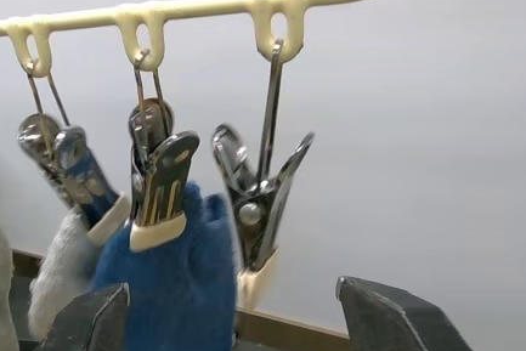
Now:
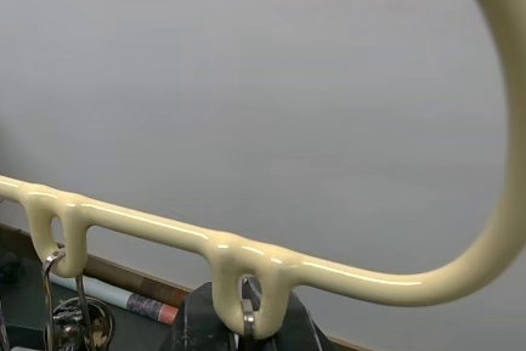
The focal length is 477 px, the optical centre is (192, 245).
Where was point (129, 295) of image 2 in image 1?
hidden
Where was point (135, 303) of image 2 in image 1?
hidden
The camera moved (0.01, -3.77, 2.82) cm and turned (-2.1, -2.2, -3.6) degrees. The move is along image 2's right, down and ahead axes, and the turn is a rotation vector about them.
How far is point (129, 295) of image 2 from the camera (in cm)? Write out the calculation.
Same point in image 1: hidden, so can't triangulate
Depth: about 119.3 cm
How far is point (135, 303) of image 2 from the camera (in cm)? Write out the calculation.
Same point in image 1: hidden, so can't triangulate
Depth: about 117.9 cm
